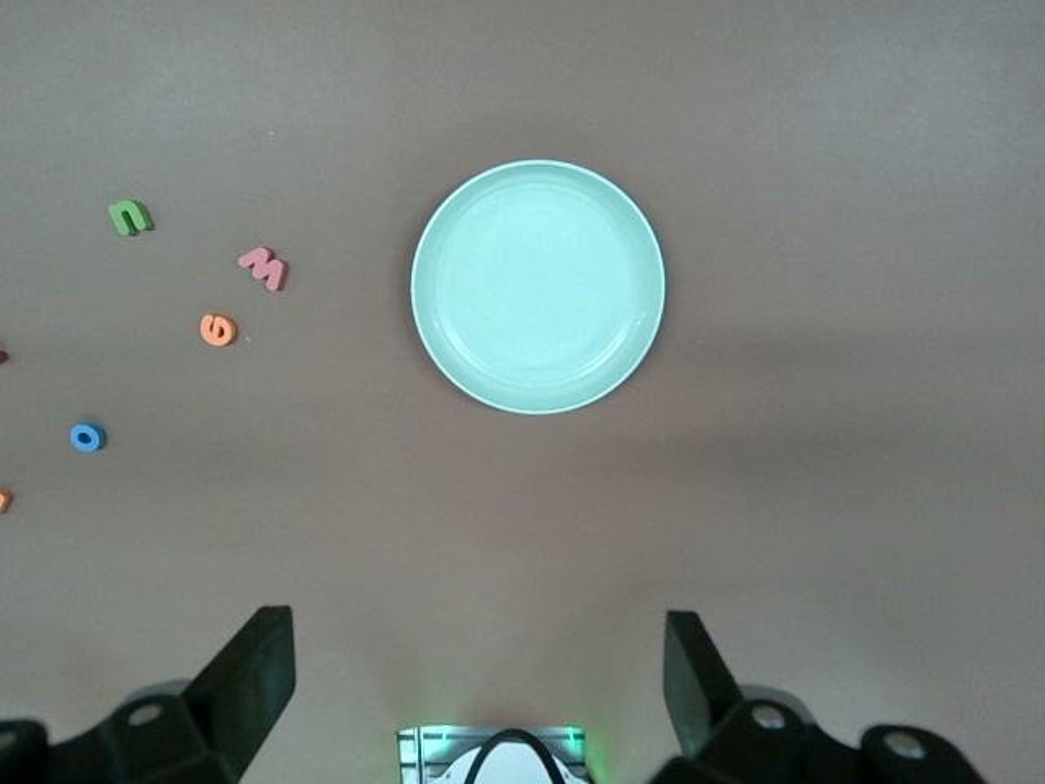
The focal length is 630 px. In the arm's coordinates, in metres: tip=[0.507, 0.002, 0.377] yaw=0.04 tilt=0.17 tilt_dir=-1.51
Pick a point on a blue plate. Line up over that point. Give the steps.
Blue plate: pixel (539, 281)
Going straight down, the gripper lands at: (506, 338)
Error right in the picture ≈ 0.027 m
Error up in the picture ≈ 0.047 m
Picture right, in the arm's axes = (cos(yaw), sin(yaw)) = (cos(0.04), sin(0.04)) = (0.999, 0.040)
Picture up, in the arm's axes = (-sin(yaw), cos(yaw)) = (-0.040, 0.999)
Move = error right × picture right + error up × picture up = 0.027 × (0.999, 0.040) + 0.047 × (-0.040, 0.999) = (0.025, 0.048) m
Target = tip + move = (0.507, 0.002) + (0.025, 0.048) = (0.532, 0.050) m
Length of the move = √(0.025² + 0.048²) = 0.054 m
Lined up already (within 0.02 m)? 0.054 ≥ 0.02, so no
